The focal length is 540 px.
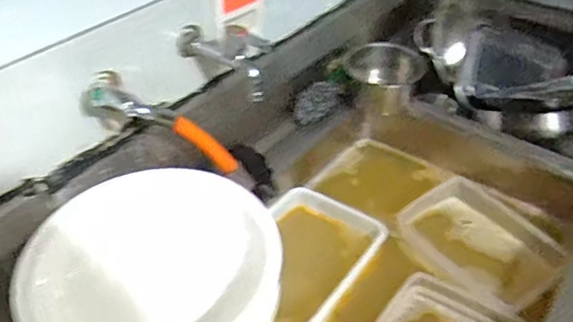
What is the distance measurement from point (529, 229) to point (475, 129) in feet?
1.02

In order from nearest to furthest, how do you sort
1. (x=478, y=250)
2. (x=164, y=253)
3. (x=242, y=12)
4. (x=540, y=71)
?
(x=164, y=253) → (x=242, y=12) → (x=478, y=250) → (x=540, y=71)

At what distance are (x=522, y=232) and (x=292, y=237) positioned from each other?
0.37 m

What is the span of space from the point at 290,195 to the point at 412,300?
0.26 m

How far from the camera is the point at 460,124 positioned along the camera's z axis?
1130 mm

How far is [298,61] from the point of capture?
3.070 ft

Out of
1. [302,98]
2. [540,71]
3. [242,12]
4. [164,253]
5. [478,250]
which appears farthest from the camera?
[540,71]

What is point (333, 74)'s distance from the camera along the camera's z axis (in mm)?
981

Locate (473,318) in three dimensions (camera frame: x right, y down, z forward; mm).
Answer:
(259, 218, 744)

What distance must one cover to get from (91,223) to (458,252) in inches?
22.94

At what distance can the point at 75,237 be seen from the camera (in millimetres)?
583

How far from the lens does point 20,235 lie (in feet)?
1.95

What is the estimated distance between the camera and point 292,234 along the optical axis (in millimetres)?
910

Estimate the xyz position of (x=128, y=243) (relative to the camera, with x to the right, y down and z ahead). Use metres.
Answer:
(-0.174, 0.091, 0.591)

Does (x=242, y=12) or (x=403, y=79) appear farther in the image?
(x=403, y=79)

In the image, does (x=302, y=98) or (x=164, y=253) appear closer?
(x=164, y=253)

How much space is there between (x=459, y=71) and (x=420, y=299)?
575mm

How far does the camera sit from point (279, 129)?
949 millimetres

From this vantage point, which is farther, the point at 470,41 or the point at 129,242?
the point at 470,41

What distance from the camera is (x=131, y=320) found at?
52.4cm

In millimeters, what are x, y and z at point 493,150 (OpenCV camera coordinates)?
(423, -21, 1097)

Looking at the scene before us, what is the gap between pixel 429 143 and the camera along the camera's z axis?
121.6 centimetres

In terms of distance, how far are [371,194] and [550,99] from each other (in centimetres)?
69.2
